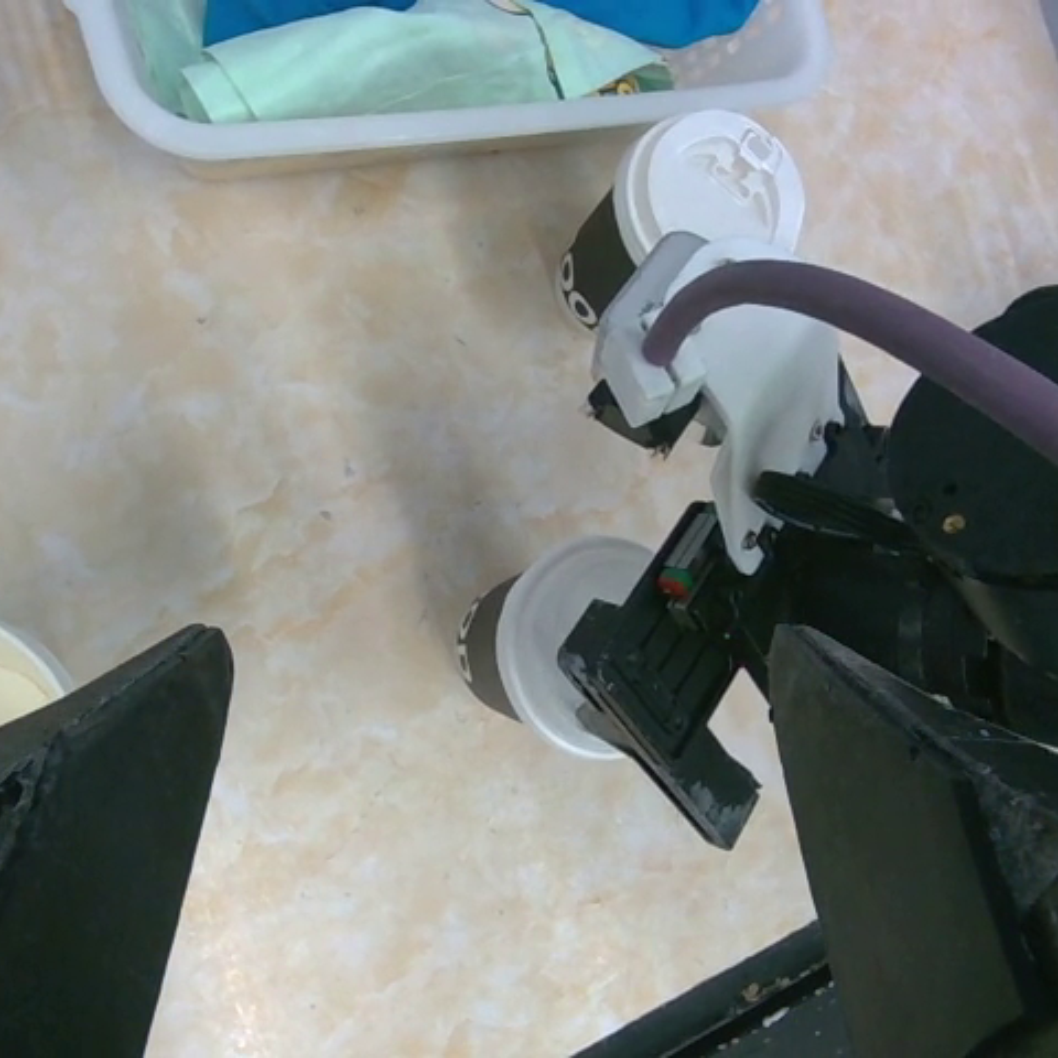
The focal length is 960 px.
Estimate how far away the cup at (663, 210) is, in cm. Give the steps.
Physical size ≈ 11.2 cm
Opposite edges: (570, 248), (789, 160)
Size in the image = √((789 − 570)² + (248 − 160)²) = 236 px
Depth = focal length × physical size ÷ size in the image = 960 × 11.2 ÷ 236 = 45.6 cm
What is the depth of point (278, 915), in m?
0.432
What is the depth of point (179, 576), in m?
0.435
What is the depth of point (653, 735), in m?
0.259
